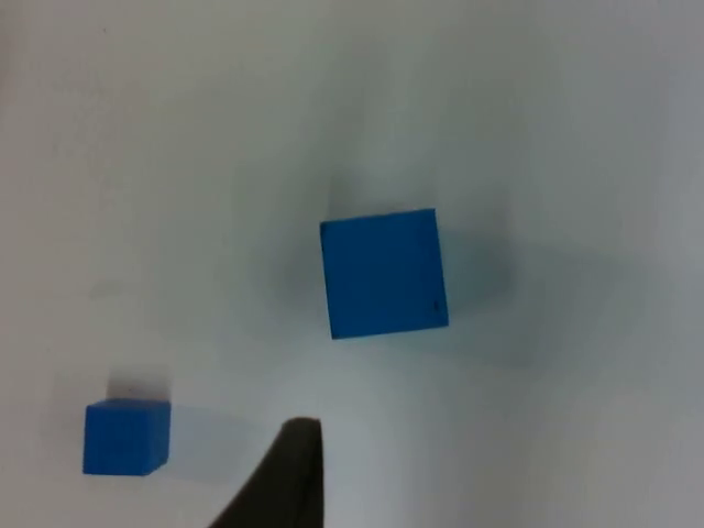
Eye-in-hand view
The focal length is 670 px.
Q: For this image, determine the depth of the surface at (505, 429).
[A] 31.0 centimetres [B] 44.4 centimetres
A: A
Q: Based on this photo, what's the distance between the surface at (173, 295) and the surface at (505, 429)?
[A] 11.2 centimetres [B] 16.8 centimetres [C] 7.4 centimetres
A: B
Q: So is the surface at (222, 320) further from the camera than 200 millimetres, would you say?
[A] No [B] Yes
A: B
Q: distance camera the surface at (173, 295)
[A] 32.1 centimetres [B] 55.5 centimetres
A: A
